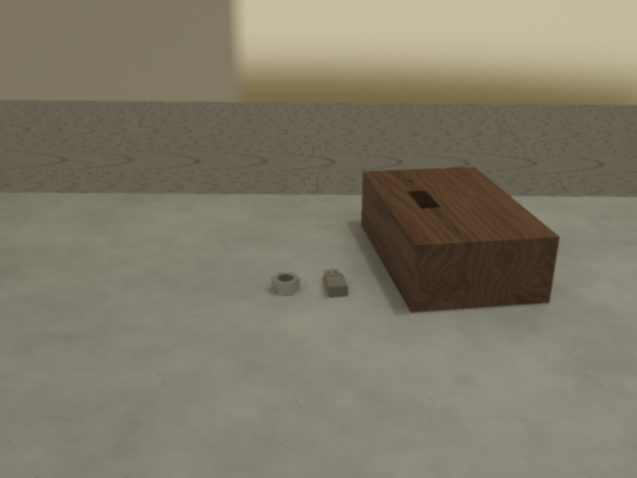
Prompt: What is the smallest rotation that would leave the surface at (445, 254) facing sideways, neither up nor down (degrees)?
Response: 0

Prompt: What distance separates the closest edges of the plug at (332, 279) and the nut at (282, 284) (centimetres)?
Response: 2

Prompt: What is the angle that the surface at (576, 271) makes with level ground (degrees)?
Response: 0

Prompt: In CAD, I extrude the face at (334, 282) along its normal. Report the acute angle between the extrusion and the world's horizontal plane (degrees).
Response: 88

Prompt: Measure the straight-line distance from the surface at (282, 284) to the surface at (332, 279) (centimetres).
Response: 4

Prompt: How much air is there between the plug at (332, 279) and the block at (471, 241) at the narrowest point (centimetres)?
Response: 4

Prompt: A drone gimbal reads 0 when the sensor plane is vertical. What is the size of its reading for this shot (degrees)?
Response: 23

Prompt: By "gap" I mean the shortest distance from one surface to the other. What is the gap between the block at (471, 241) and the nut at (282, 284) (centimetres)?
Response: 7

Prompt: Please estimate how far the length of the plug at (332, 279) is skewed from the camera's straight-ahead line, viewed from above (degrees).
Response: 9

